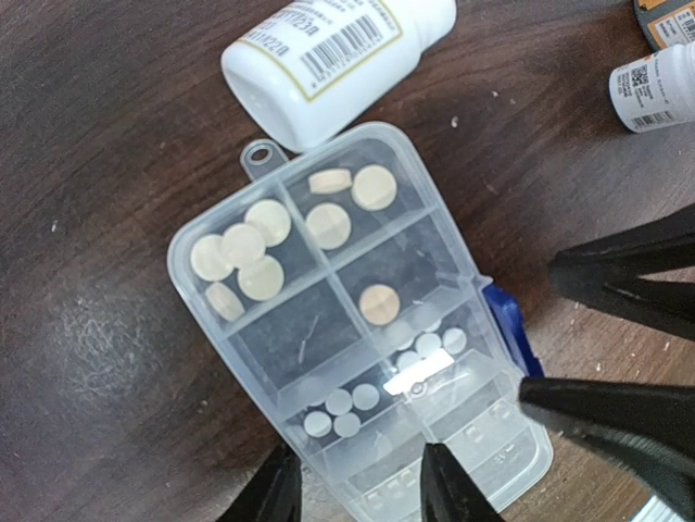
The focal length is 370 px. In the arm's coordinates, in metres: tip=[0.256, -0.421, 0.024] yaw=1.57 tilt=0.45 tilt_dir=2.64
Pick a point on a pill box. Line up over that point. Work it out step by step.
Pill box: pixel (345, 375)
Going straight down, the gripper lands at: (356, 450)
Error right in the picture ≈ -0.004 m
Error up in the picture ≈ 0.025 m
Picture right, in the arm's axes = (cos(yaw), sin(yaw)) = (cos(1.57), sin(1.57)) = (0.001, 1.000)
Picture up, in the arm's axes = (-sin(yaw), cos(yaw)) = (-1.000, 0.001)
Move = error right × picture right + error up × picture up = -0.004 × (0.001, 1.000) + 0.025 × (-1.000, 0.001) = (-0.025, -0.004) m
New position = tip + move = (0.256, -0.421) + (-0.025, -0.004) = (0.231, -0.425) m
Length of the move = √((-0.025)² + (-0.004)²) = 0.025 m
Lined up already (within 0.02 m)? 0.025 ≥ 0.02, so no
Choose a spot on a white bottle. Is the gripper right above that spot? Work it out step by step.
White bottle: pixel (305, 71)
Going straight down, the gripper lands at: (356, 450)
Error right in the picture ≈ -0.017 m
Error up in the picture ≈ 0.094 m
Picture right, in the arm's axes = (cos(yaw), sin(yaw)) = (cos(1.57), sin(1.57)) = (0.001, 1.000)
Picture up, in the arm's axes = (-sin(yaw), cos(yaw)) = (-1.000, 0.001)
Move = error right × picture right + error up × picture up = -0.017 × (0.001, 1.000) + 0.094 × (-1.000, 0.001) = (-0.094, -0.017) m
New position = tip + move = (0.256, -0.421) + (-0.094, -0.017) = (0.162, -0.438) m
Length of the move = √((-0.094)² + (-0.017)²) = 0.096 m
Lined up (within 0.02 m)? 0.096 ≥ 0.02, so no
